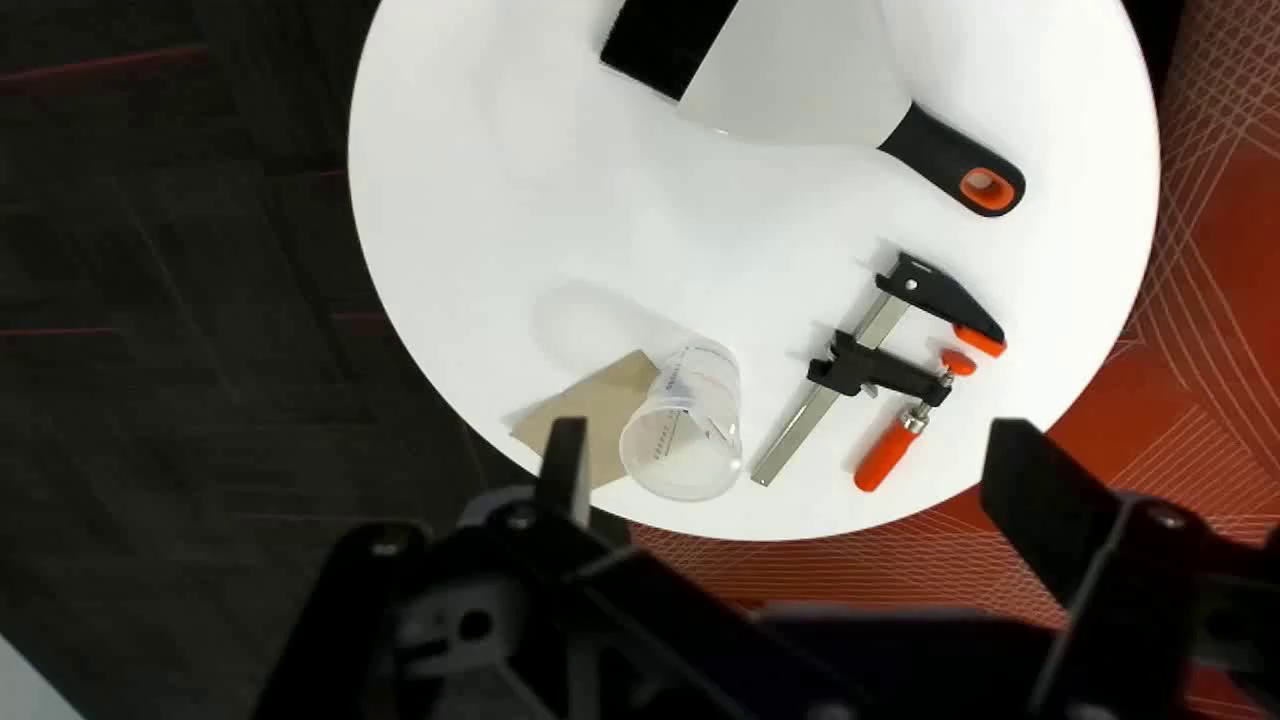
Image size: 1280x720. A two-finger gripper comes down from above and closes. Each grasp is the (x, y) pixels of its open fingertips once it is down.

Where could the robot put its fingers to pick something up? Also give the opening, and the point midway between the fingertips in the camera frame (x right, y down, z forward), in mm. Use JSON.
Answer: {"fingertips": [[887, 392], [908, 346]], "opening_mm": 48, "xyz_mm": [205, 6, 597]}

